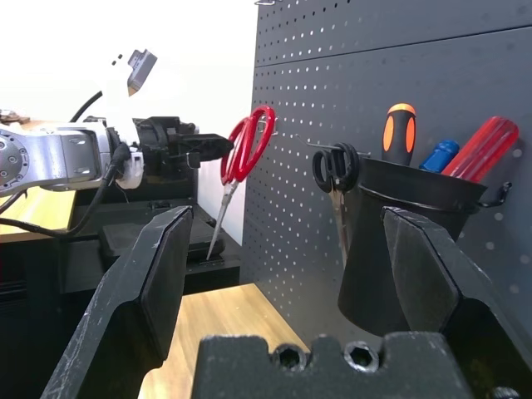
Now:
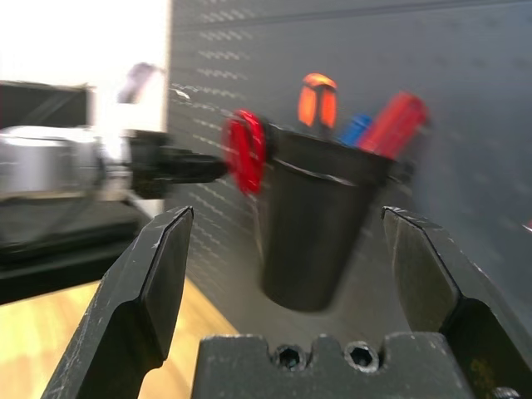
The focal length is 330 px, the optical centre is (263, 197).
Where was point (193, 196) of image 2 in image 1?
[272, 217]
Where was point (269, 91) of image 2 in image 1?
[348, 119]
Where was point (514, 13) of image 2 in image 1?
out of view
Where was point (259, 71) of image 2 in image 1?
[338, 100]
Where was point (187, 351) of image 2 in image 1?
hidden
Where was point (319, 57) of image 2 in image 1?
[399, 85]
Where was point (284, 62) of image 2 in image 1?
[363, 91]
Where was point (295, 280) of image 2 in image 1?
[374, 302]
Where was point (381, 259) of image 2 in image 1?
hidden
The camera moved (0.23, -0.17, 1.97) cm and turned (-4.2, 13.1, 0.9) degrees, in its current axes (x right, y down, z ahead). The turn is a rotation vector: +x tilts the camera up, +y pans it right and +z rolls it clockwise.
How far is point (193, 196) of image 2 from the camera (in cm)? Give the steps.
Match in image 1: (272, 217)
Lens distortion: small
Without the rotation = (272, 217) rotated by (4.2, -13.1, -0.9) degrees = (196, 193)
Parallax in x = 196 - 193 = 3 px, too small to triangulate
Estimated depth ≈ 54.4 cm
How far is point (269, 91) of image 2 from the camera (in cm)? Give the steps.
Match in image 1: (348, 119)
Lens distortion: small
Without the rotation = (348, 119) rotated by (4.2, -13.1, -0.9) degrees = (270, 95)
Parallax in y = 95 - 91 = 4 px, too small to triangulate
Estimated depth ≈ 38.1 cm
